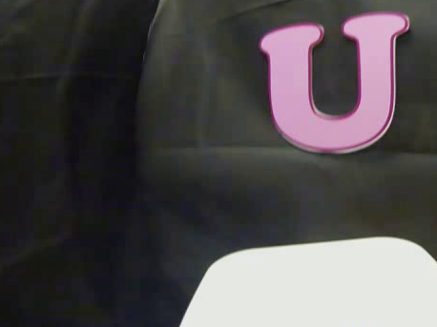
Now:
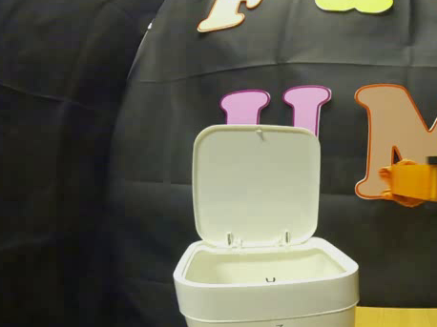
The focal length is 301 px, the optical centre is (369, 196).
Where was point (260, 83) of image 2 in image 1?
[310, 15]
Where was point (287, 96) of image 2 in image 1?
[348, 28]
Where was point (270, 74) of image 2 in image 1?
[321, 5]
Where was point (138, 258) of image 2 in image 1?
[181, 234]
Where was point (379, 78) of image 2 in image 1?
out of view
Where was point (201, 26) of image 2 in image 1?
out of view
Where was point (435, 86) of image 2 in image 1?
out of view
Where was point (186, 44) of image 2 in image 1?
out of view
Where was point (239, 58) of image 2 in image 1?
out of view
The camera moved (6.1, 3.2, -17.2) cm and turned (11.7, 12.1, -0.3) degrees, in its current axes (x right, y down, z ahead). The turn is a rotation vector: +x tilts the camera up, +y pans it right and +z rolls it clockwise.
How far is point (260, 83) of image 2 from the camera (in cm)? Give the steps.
Same point in image 1: (310, 15)
Lens distortion: too large to triangulate
Depth ≈ 68.7 cm
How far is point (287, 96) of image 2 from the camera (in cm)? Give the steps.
Same point in image 1: (348, 28)
Lens distortion: too large to triangulate
Depth ≈ 68.0 cm
